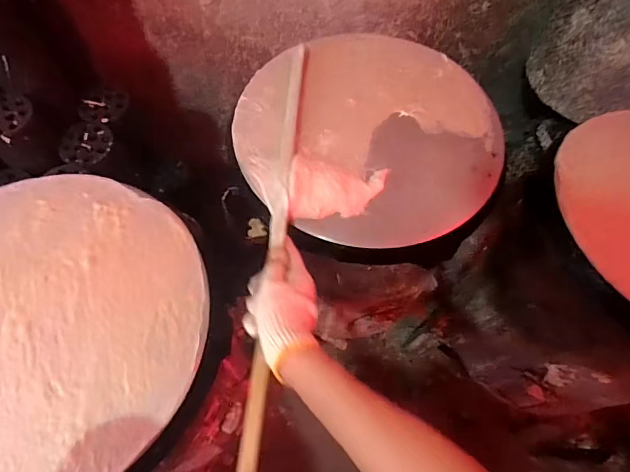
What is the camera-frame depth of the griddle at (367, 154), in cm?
63.7
